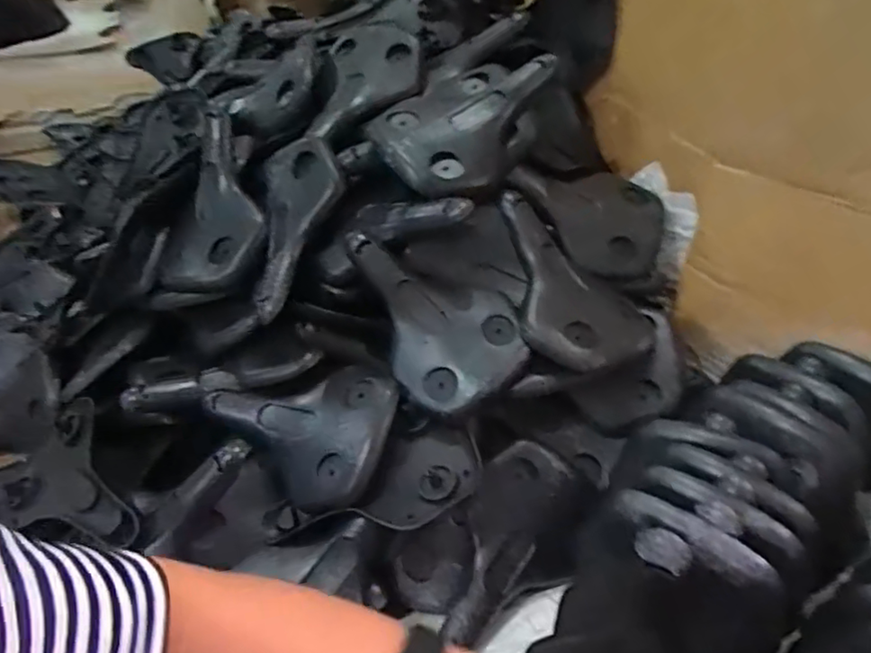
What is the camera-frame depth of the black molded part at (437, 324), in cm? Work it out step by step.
Opposite edges: (367, 236), (433, 413)
Real span parallel to the image plane ≈ 22.4 cm
Apparent span = √((433 − 367)² + (413 − 236)²) = 189 px
Focal length ≈ 610 px
Distance = focal length × real span ÷ apparent span = 610 × 22.4 ÷ 189 = 72.3 cm
